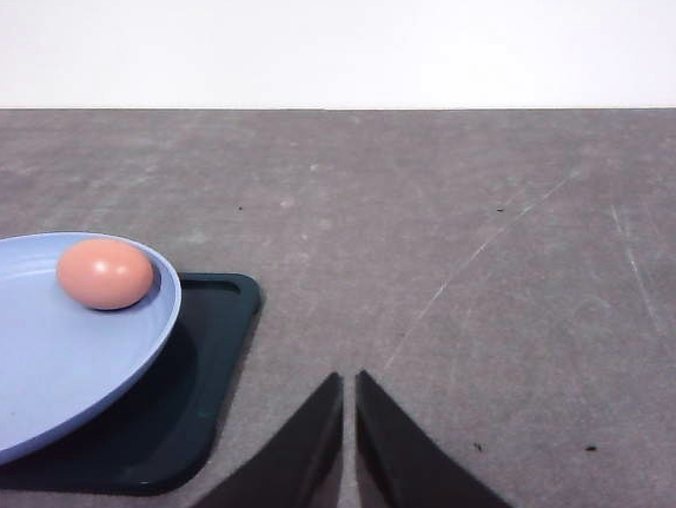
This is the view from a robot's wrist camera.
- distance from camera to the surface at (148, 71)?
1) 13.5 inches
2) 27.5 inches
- 2
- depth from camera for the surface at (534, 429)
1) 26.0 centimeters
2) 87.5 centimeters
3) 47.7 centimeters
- 1
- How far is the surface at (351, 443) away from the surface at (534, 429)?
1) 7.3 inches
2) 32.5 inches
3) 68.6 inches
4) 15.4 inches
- 1
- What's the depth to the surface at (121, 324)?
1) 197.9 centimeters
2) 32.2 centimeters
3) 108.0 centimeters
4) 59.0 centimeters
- 2
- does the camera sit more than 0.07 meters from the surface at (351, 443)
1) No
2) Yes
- 2
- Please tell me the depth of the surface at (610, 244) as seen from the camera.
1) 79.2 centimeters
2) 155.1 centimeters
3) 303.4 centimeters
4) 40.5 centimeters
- 4
